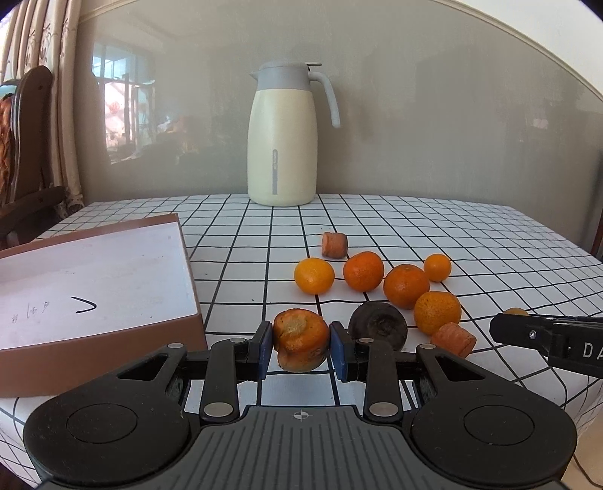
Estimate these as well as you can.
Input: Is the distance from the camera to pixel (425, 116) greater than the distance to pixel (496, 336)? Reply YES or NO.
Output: YES
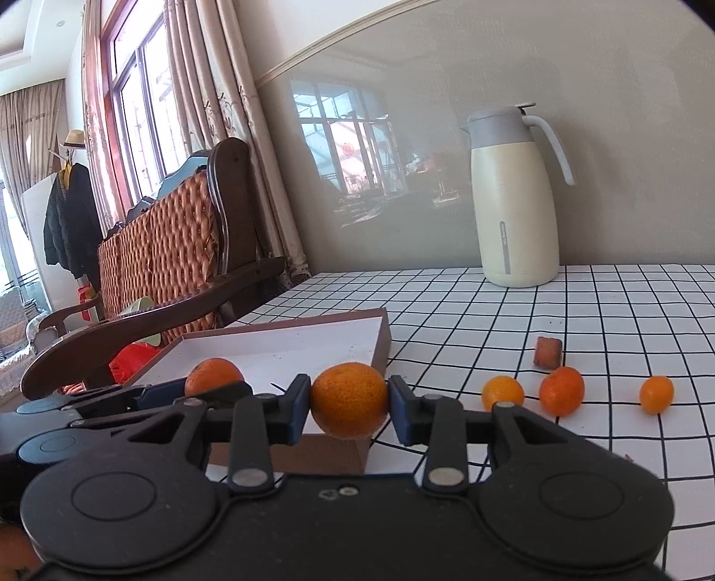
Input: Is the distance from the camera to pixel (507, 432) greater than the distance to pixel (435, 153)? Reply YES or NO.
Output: NO
